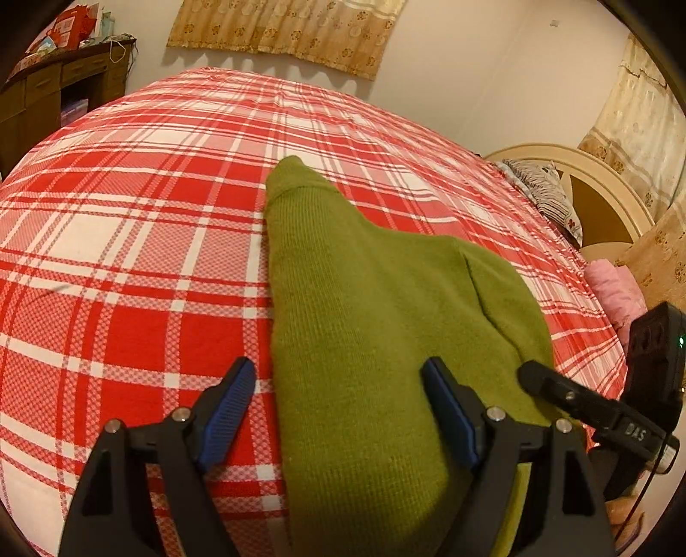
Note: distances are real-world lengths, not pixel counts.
The distance from the spot at pixel [380, 403] to the spot at pixel [253, 508] is 2.8 inches.
Of the spot at pixel [380, 403] and the spot at pixel [439, 149], the camera is farther from the spot at pixel [439, 149].
The scene depth at the spot at pixel [527, 150] is 48.1 inches.
In camera coordinates, the spot at pixel [240, 437] has a depth of 3.8 inches.
The camera sees the spot at pixel [244, 326] at a depth of 5.4 inches.
Measured from the camera, the spot at pixel [253, 508] is 3.1 inches away.
The range from the camera to the spot at pixel [191, 376] is 4.2 inches.
